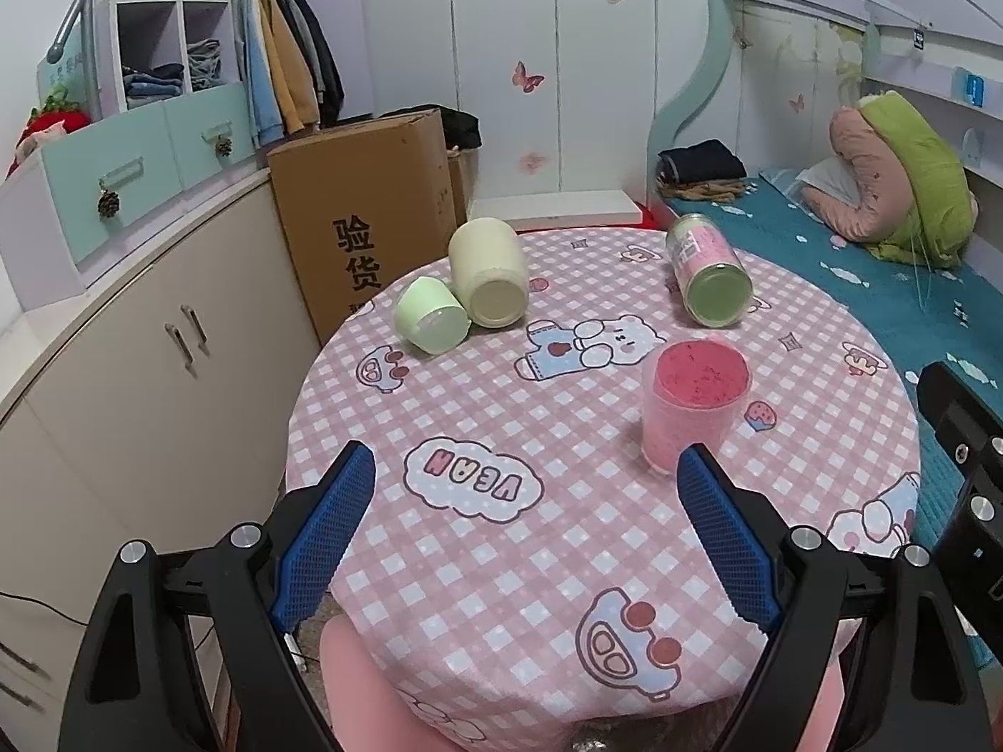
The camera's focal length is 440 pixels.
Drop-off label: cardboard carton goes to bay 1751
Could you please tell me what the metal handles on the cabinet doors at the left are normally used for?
They are normally used for pulling the cabinet doors open and shut.
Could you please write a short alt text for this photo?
A two-jawed gripper reaches over a round table with a pink checked cloth and several pastel containers in a bedroom.
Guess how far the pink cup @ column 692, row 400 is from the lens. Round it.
Approximately 24 cm
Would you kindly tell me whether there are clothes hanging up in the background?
Yes, several garments are hanging near the shelves at the upper left.
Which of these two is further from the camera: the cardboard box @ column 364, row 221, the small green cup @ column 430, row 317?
The cardboard box
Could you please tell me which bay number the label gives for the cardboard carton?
The label gives bay 1751 for the cardboard carton.
